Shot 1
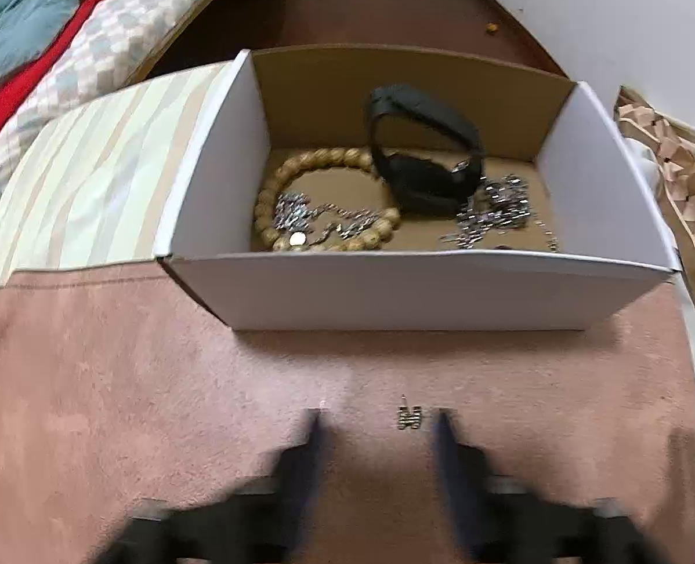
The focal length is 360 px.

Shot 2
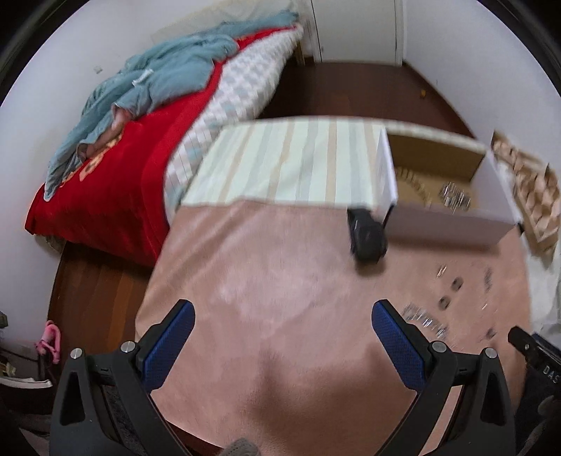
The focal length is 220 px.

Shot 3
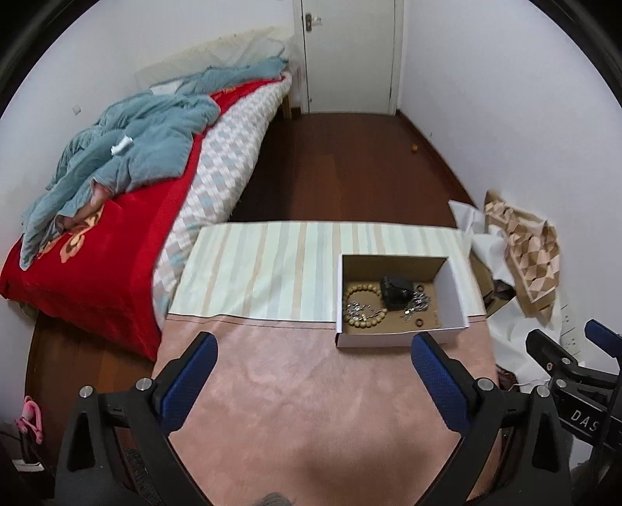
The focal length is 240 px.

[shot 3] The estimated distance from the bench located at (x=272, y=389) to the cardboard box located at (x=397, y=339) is 18.3 cm.
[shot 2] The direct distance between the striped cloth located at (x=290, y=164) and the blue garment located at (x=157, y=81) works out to 55.3 cm.
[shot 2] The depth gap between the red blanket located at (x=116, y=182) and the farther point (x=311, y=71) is 113.4 cm.
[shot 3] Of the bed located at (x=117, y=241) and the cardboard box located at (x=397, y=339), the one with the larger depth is the bed.
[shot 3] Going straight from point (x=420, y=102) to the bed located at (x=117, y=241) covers 202.4 cm.
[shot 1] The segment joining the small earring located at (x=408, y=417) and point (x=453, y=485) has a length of 5.9 cm.
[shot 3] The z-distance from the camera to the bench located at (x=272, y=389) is 29.6 cm.
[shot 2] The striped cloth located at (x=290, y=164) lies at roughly 30.9 cm from the camera.
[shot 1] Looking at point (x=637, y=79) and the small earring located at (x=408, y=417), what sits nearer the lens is the small earring located at (x=408, y=417).
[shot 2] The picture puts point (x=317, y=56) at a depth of 155.6 cm.
